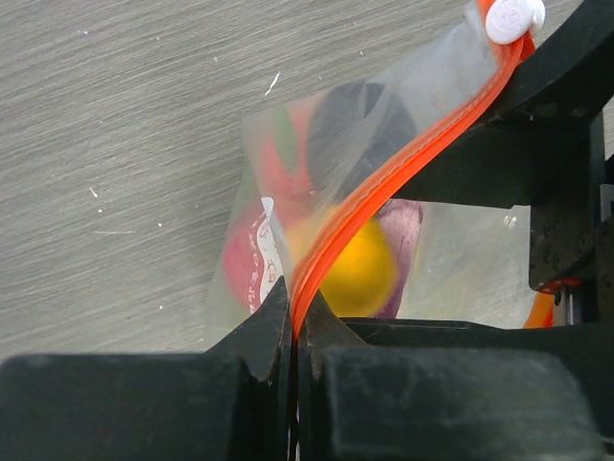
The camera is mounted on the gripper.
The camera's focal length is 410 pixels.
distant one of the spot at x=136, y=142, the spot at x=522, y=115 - the spot at x=136, y=142
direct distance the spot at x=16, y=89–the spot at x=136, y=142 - 121 mm
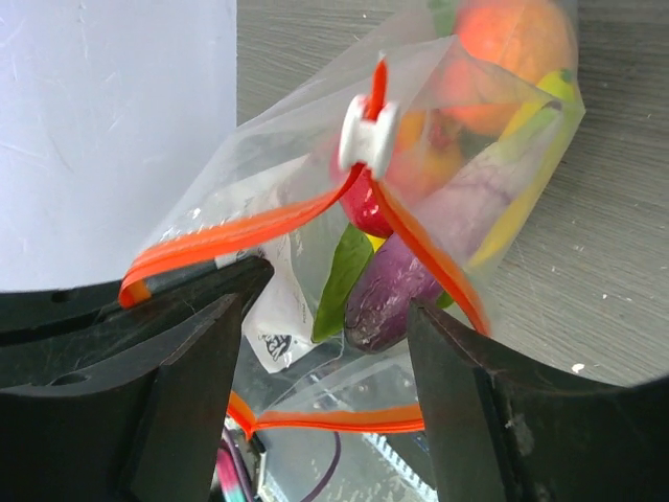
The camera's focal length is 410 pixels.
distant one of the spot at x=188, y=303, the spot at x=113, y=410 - the spot at x=188, y=303
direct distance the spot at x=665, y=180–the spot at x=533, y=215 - 75 mm
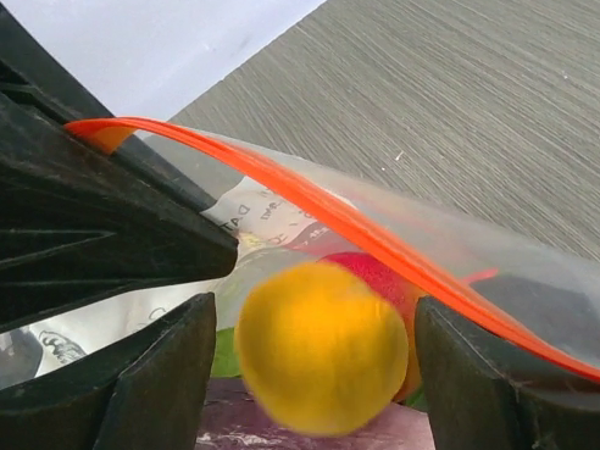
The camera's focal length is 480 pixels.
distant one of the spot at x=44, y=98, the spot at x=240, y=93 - the spot at x=240, y=93
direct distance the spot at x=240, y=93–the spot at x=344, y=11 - 144 mm
